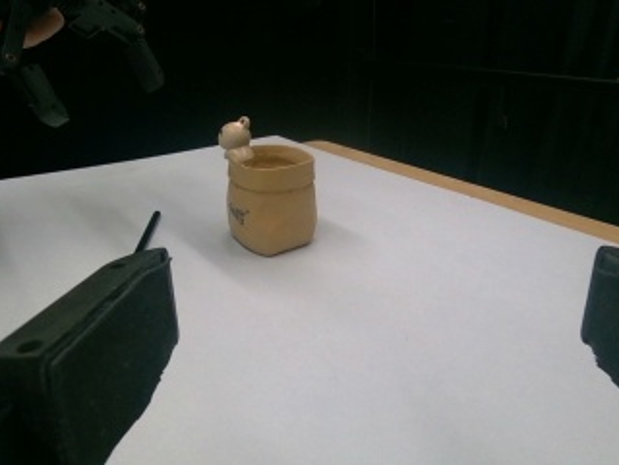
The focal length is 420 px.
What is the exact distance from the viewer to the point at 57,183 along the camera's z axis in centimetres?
51.8

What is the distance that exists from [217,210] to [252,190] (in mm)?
122

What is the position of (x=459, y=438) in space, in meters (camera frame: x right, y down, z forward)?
(0.072, 0.098, 0.195)

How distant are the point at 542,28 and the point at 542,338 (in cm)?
162.8

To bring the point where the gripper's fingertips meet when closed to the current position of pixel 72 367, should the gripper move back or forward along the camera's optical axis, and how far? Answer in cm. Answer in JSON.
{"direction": "back", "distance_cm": 5.3}

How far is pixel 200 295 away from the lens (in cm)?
30.7

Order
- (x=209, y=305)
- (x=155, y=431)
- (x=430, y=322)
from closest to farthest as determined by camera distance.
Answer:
(x=155, y=431)
(x=430, y=322)
(x=209, y=305)

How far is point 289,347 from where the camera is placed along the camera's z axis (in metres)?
0.256

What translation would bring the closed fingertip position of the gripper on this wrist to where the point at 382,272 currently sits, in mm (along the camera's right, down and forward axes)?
(41, 25, 222)

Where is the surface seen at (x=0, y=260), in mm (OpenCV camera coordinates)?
(-246, 22, 353)

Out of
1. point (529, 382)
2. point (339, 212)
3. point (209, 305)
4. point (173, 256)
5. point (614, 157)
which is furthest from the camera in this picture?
point (614, 157)

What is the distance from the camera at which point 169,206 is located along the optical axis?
45.8 cm

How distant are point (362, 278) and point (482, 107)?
136.9 cm

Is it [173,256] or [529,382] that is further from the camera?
[173,256]

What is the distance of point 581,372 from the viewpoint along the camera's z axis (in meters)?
0.230

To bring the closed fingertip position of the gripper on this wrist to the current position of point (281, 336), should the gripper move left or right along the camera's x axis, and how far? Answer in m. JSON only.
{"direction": "left", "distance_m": 0.034}

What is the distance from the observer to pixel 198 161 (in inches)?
23.70

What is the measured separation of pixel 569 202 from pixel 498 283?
6.020ft

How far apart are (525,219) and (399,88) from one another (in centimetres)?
115.9

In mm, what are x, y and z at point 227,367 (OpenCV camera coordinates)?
(-46, 76, 243)

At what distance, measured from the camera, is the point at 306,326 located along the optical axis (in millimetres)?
275

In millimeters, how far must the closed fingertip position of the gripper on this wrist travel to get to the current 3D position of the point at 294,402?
137

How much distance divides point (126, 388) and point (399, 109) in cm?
154.2

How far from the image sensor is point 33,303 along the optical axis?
0.300 metres

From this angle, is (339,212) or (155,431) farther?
(339,212)

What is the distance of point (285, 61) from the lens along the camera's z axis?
1.032 m

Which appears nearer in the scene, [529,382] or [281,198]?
[529,382]
